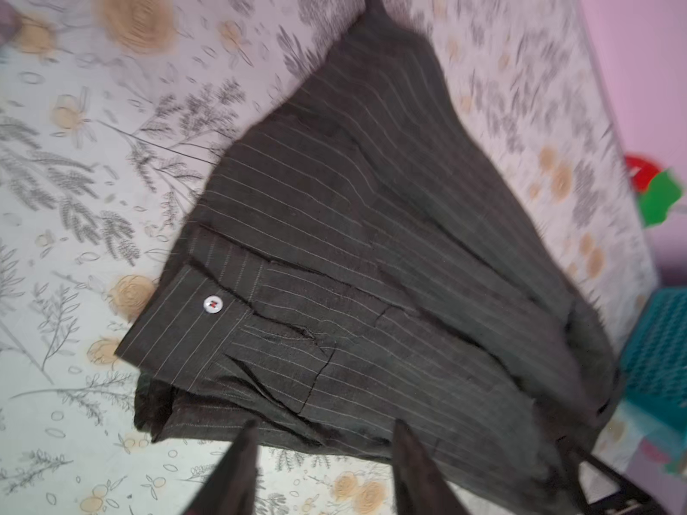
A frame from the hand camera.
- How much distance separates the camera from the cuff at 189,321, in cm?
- 18.4 centimeters
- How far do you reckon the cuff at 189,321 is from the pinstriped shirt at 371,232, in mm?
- 146 millimeters
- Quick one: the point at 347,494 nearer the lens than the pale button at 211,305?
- no
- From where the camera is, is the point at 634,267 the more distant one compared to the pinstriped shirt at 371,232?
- yes
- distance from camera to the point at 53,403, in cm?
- 17.0 centimeters
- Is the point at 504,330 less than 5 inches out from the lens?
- no
